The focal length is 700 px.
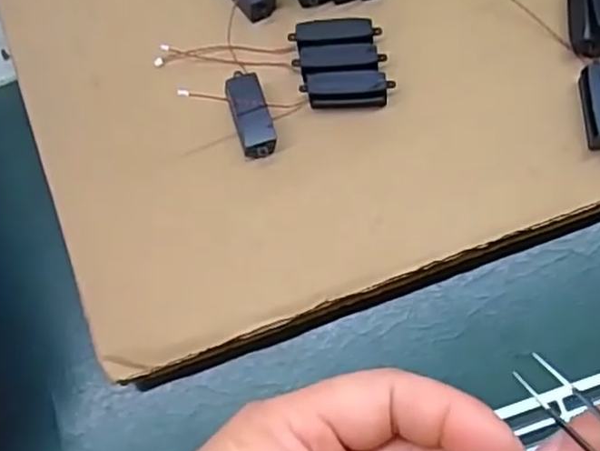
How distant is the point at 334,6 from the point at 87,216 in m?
0.118

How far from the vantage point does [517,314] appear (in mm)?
240

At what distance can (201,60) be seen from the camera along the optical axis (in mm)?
266

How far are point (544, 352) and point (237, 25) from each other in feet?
0.526

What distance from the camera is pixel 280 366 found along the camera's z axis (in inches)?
9.60

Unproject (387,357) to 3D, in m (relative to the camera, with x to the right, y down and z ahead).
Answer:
(0.031, 0.047, 0.240)

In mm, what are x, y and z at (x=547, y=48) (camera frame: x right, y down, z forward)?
(88, -62, 251)

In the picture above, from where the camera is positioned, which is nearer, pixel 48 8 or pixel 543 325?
pixel 543 325

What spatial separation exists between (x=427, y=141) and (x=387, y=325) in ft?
0.215

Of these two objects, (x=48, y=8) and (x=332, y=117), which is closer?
(x=332, y=117)

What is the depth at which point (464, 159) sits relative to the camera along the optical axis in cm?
24.3

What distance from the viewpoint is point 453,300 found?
0.244 meters

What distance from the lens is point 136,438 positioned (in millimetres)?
240

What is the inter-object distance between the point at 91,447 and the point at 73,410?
0.014 meters

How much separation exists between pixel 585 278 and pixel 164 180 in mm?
153

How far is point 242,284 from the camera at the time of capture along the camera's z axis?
0.237m

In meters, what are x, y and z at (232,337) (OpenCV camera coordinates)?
(-0.022, 0.038, 0.232)

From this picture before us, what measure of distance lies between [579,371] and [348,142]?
4.47 inches

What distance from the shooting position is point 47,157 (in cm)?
26.2

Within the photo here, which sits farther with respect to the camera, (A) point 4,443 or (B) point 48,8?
(B) point 48,8

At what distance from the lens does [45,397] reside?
0.248 meters
